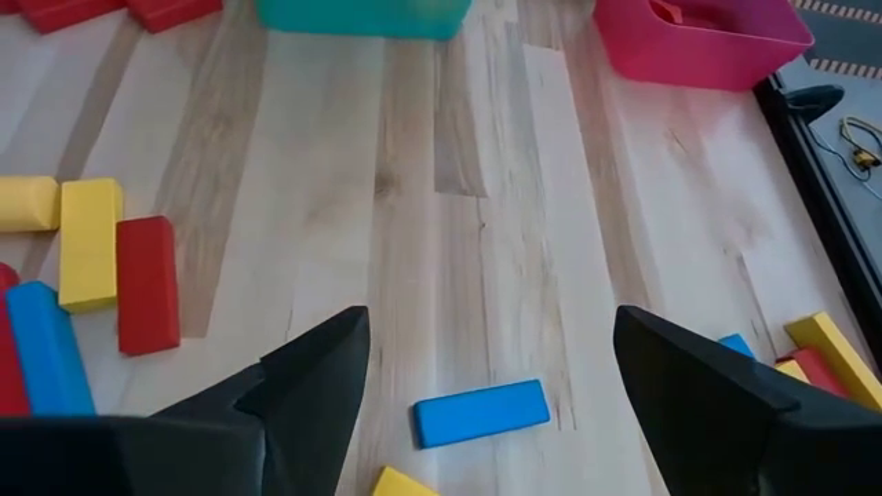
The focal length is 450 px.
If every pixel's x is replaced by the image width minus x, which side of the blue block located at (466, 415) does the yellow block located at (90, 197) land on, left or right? right
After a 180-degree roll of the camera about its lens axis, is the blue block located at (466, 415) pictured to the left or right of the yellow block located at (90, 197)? left
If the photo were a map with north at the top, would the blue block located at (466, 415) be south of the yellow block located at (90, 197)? yes
